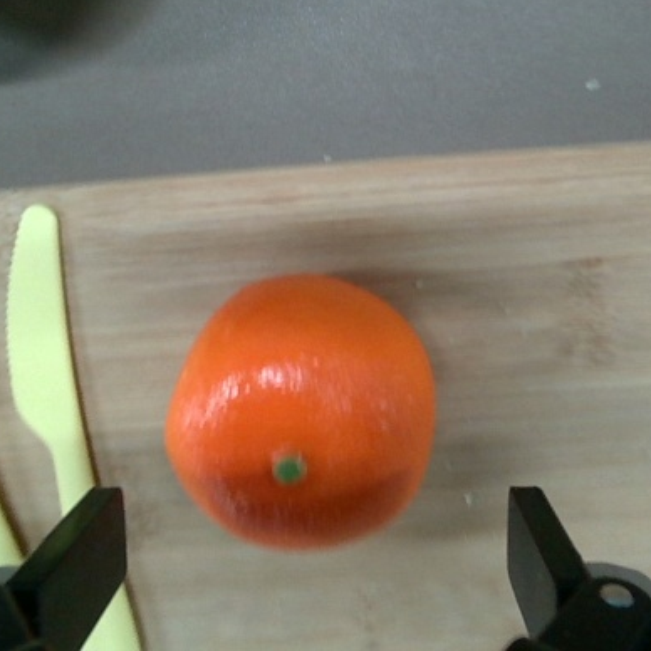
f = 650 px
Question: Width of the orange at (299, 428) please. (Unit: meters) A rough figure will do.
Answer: roughly 0.07 meters

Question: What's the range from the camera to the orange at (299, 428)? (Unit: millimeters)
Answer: roughly 154 millimeters

